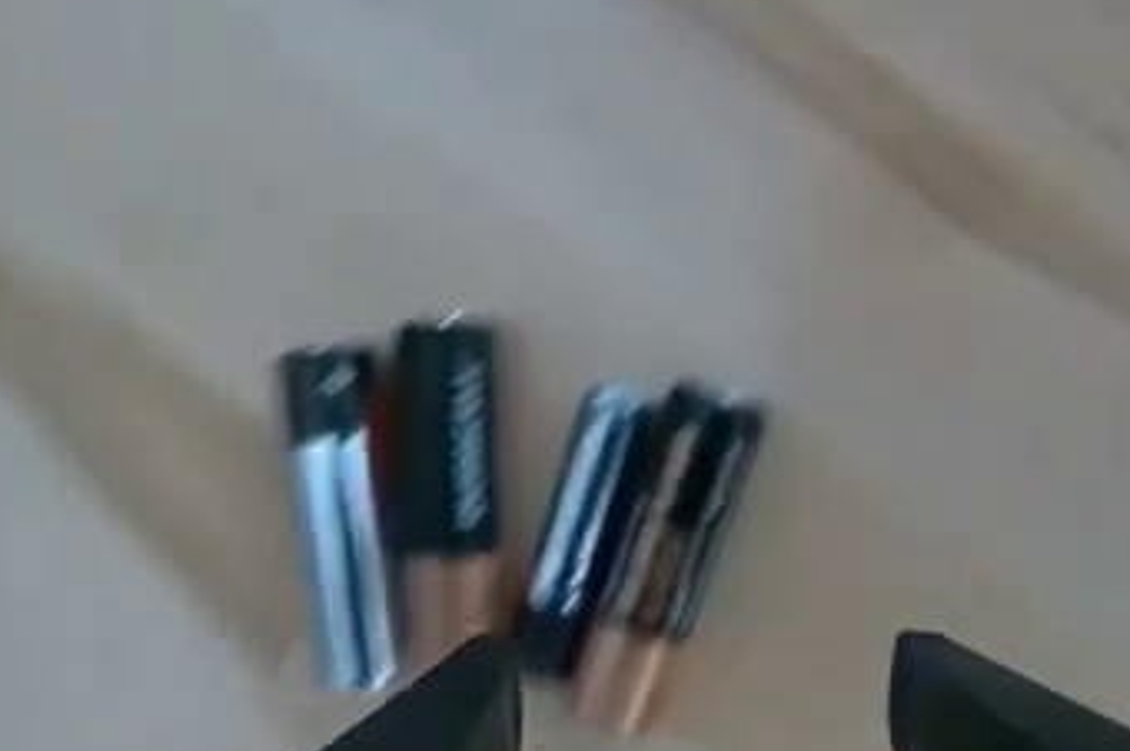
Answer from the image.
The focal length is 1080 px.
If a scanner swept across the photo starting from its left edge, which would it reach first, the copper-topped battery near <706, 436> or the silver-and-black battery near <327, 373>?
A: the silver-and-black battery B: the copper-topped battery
A

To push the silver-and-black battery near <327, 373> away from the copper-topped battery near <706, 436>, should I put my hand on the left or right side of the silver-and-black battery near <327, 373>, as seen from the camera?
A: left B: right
B

